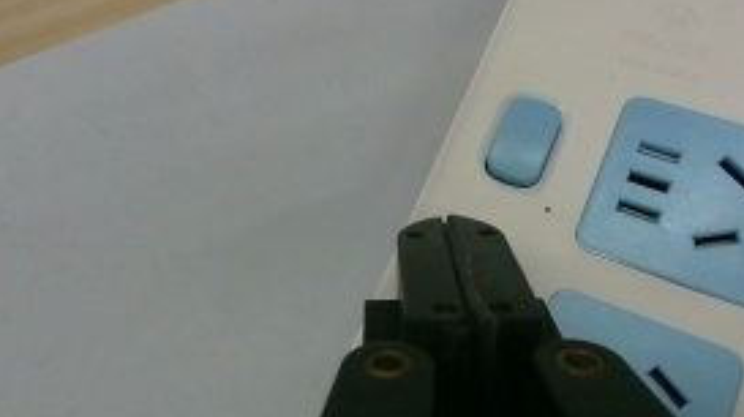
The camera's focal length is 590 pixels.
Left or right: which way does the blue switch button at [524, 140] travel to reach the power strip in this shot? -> right
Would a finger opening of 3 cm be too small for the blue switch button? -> no
